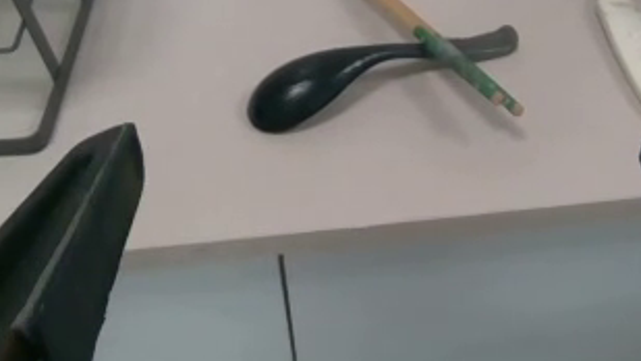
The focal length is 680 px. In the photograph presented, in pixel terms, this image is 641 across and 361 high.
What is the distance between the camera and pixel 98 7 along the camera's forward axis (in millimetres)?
427

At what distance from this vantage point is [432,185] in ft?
1.07

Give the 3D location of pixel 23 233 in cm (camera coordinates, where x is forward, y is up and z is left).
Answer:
(9.4, -0.7, 4.1)

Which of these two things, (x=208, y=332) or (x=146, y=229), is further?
(x=208, y=332)

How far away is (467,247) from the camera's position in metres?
0.36

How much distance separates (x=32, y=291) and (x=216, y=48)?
32.4 cm

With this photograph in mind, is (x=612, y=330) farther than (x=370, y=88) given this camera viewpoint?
Yes

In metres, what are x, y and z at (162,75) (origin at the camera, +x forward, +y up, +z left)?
(0.383, 0.059, 0.088)

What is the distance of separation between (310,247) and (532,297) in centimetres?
18.1

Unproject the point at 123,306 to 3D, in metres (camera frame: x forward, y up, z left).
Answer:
(0.370, -0.067, 0.106)

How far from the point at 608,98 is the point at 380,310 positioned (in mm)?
179

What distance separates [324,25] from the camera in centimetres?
40.9

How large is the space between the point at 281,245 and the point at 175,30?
0.17m

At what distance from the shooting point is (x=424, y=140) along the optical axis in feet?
1.14

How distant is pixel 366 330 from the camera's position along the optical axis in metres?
0.43

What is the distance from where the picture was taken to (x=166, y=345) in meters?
0.41

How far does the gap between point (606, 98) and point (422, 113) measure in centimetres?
10.4

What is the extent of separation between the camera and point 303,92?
1.129 ft

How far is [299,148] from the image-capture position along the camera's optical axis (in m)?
0.34

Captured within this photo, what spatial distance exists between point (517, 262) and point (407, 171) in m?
0.10
